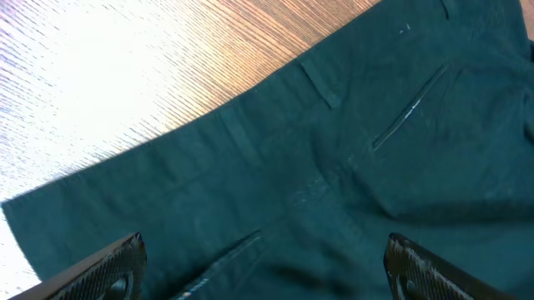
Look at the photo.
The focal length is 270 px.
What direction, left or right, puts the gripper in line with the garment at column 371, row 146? Right!
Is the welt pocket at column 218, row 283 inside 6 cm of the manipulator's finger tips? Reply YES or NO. NO
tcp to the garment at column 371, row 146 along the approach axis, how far Looks like 150 mm.
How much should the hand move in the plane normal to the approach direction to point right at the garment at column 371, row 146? Go 95 mm to the right and 32 mm down.
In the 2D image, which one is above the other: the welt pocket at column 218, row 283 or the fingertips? In the 2D image, the fingertips are above the welt pocket at column 218, row 283.
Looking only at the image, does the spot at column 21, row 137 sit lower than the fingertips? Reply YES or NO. NO.
